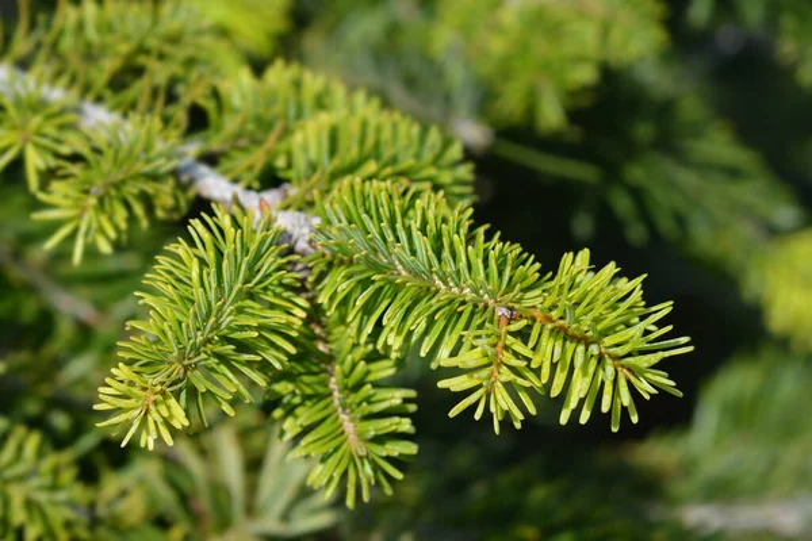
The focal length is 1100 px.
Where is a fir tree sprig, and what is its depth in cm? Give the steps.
Location: (486, 304)
Endpoints: (316, 231), (678, 394)
Size in the image = sqrt((678 - 316)**2 + (394 - 231)**2) = 397 px
Actual size ~ 12.0 cm
Depth = focal length * actual size / size in the image = 1100 * 12.0 / 397 = 33.2 cm
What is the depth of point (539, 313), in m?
0.32
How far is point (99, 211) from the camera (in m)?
0.38
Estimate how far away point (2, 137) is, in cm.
39.1
